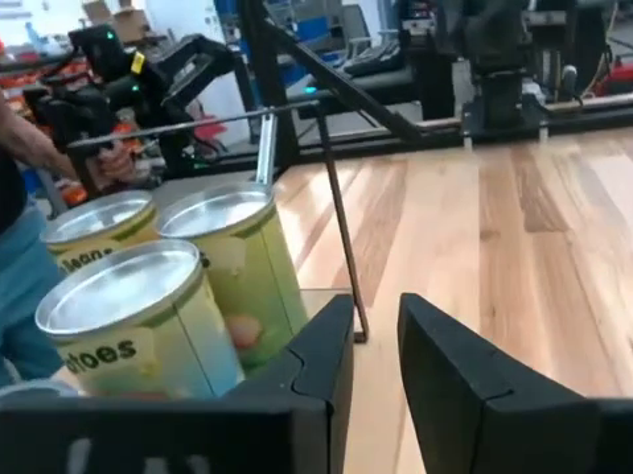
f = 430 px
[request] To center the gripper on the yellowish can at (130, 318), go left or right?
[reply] To bring the tool in line with the yellowish can at (130, 318), nudge it left.
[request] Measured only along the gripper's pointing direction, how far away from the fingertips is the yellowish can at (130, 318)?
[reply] For the fingertips to be even with the yellowish can at (130, 318), the arm must advance 1.8 in.
